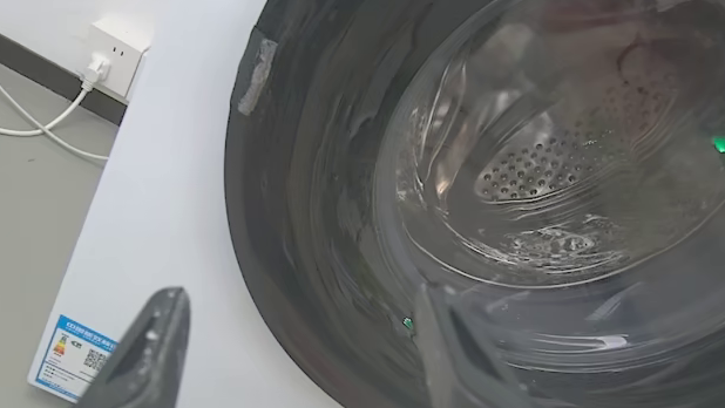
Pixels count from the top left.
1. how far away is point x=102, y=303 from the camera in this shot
48.5 cm
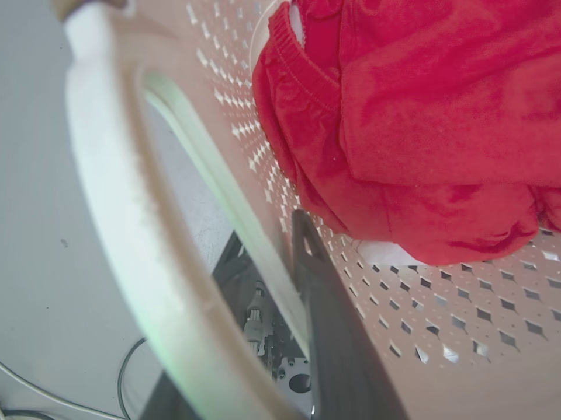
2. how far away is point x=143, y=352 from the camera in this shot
45.4 cm
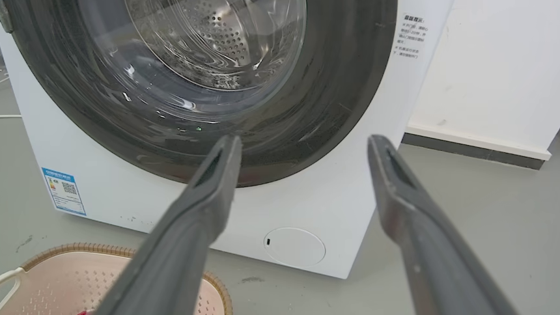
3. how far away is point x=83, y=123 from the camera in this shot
48.2 cm
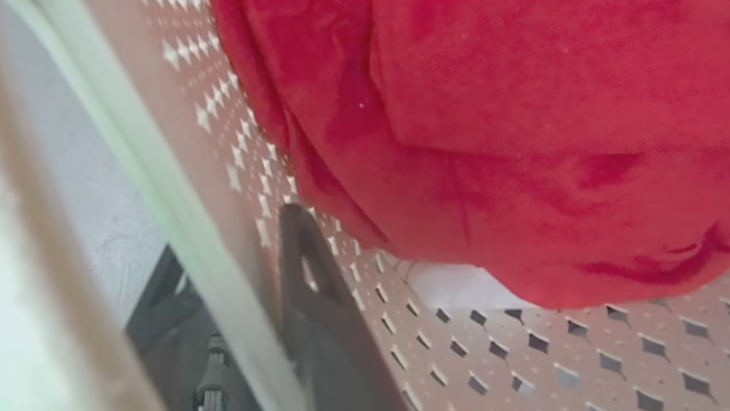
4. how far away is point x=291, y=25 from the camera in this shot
18.1 cm
